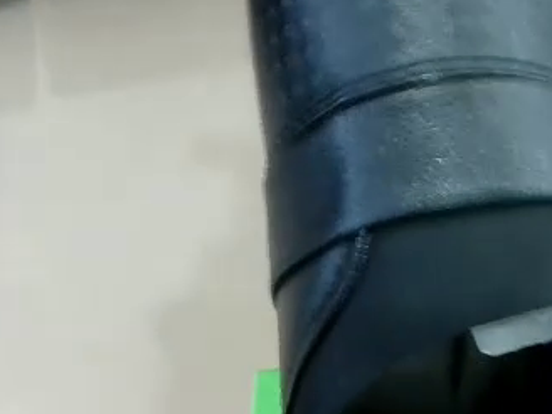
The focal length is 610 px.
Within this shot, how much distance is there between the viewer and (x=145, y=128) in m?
0.370

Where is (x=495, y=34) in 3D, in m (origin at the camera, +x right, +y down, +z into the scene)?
(0.036, -0.029, 0.095)

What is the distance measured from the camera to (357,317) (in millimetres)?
92

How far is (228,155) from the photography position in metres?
0.372

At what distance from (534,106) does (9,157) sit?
0.349 meters

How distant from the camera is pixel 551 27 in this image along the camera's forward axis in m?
0.100

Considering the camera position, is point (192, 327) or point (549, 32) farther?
point (192, 327)

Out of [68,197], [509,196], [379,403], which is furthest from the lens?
[68,197]

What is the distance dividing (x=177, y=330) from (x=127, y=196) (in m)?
0.090

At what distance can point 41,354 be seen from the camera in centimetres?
37.2

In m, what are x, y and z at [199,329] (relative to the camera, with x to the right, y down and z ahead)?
(-0.048, 0.076, 0.375)

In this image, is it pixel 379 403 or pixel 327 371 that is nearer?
pixel 327 371

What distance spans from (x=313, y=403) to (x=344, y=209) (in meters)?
0.033

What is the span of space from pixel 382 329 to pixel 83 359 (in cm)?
32.5

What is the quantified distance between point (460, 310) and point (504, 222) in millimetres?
15

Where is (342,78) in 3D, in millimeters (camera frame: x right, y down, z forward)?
(11, -21, 98)

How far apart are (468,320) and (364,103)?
37 millimetres

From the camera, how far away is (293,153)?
10.2 cm

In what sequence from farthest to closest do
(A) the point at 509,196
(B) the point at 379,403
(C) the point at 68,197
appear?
1. (C) the point at 68,197
2. (B) the point at 379,403
3. (A) the point at 509,196

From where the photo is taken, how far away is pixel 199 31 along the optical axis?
36.9 cm

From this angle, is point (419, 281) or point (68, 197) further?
point (68, 197)

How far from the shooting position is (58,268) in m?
0.372

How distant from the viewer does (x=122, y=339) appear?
0.374 meters
